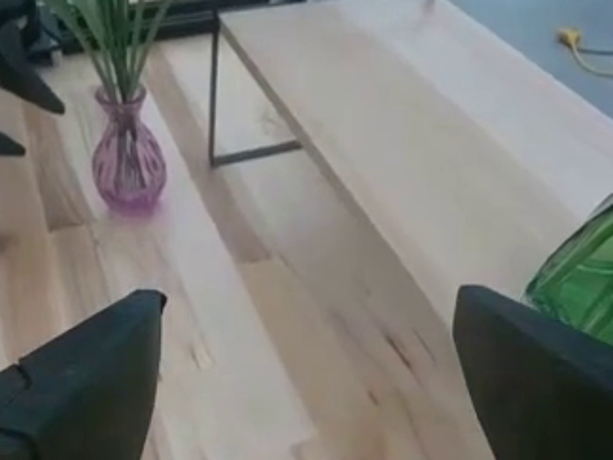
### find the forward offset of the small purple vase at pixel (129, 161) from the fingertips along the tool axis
37.1 centimeters

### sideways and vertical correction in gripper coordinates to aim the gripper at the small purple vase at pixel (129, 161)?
10.8 centimeters to the left / 8.4 centimeters down

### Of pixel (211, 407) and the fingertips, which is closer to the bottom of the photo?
pixel (211, 407)

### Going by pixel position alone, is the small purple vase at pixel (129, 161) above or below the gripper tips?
above

